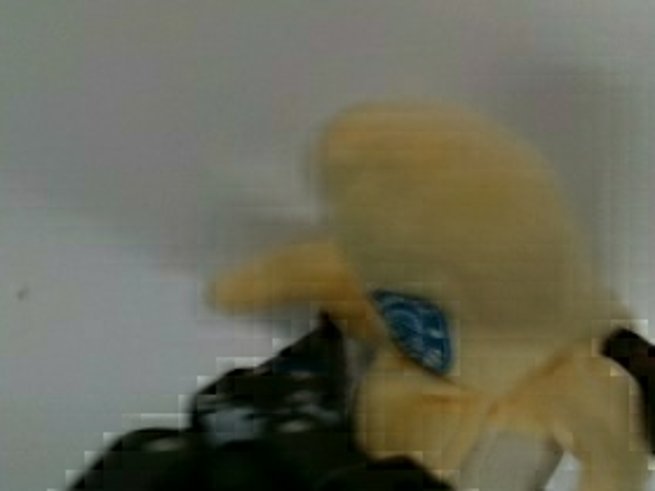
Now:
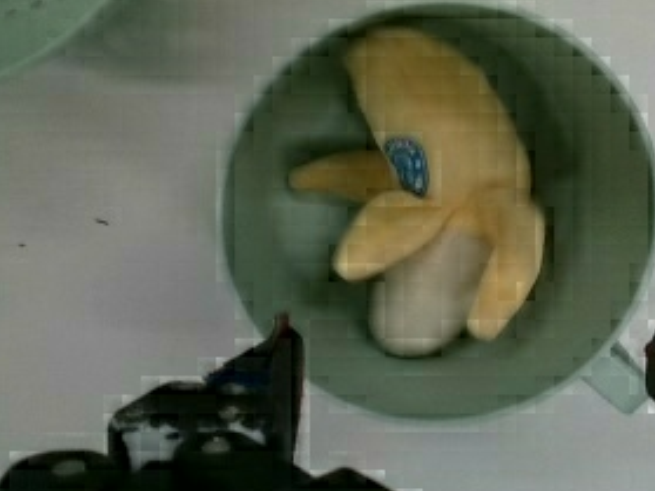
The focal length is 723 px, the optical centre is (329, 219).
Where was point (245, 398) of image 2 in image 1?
on the gripper
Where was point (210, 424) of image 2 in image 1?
on the gripper
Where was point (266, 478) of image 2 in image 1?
on the gripper
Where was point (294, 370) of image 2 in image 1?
on the gripper
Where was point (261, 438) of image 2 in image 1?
on the gripper
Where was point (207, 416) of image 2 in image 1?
on the gripper
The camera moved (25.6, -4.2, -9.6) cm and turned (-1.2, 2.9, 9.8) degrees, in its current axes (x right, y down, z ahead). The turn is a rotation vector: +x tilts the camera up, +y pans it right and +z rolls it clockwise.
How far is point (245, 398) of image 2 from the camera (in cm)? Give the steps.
Match in image 1: it moves with the camera, so can't triangulate
Depth ≈ 11.9 cm
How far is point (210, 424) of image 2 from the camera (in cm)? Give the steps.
Match in image 1: it moves with the camera, so can't triangulate
Depth ≈ 11.0 cm
